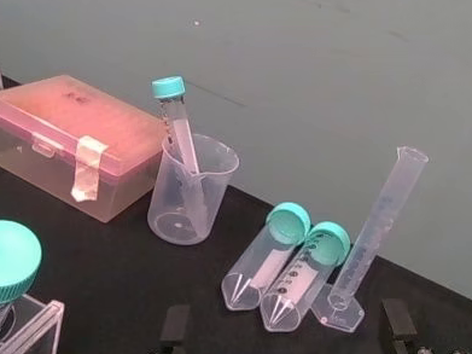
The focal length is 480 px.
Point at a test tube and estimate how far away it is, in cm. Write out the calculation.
Pixel: (257, 267)
Edge pixels: (229, 309), (300, 207)
Span in the image = √((300 - 229)² + (309 - 207)²) = 124 px
Actual span ≈ 8.4 cm
Distance = focal length · actual span / span in the image = 480 · 8.4 / 124 = 32.5 cm
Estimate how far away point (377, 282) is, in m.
0.386
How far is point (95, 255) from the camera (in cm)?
31.4
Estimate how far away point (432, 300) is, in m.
0.389
